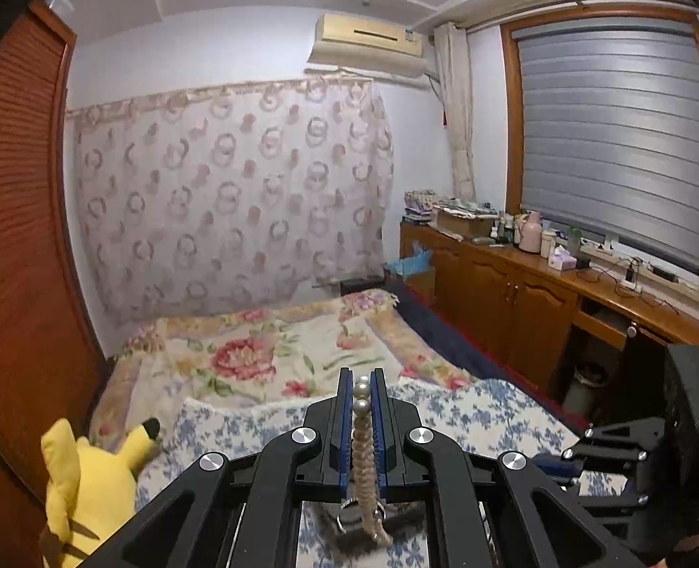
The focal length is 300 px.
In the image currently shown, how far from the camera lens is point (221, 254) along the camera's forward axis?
1906 millimetres

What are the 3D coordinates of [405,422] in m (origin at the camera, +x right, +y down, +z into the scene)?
(0.018, 0.045, 0.089)

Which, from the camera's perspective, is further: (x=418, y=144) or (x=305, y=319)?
(x=418, y=144)

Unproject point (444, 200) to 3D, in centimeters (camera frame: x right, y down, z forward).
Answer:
(67.7, -61.1, 202.9)

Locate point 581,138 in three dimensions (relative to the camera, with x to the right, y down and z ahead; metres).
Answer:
(1.350, -0.897, 1.214)

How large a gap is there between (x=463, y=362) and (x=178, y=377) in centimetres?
105.4

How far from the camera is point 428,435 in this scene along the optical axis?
0.078 meters

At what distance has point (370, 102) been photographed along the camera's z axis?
1.932m

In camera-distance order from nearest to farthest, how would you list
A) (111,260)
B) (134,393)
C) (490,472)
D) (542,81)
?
(490,472)
(134,393)
(542,81)
(111,260)

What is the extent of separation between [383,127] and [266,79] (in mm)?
932

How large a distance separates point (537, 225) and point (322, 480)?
183.3 centimetres

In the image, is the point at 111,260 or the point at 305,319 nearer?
the point at 305,319

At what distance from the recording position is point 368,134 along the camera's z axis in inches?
79.18

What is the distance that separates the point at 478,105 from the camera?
1.813 m

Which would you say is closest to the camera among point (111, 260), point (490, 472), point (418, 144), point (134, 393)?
point (490, 472)

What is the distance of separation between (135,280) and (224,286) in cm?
67.3

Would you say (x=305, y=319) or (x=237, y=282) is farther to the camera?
(x=237, y=282)

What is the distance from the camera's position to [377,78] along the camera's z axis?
74.77 inches

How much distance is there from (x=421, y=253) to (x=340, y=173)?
80.8cm

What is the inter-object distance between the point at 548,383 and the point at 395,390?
1.047m

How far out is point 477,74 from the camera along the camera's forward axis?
1.710m

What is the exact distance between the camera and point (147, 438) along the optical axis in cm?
50.6

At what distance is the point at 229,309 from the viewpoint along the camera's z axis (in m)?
2.041
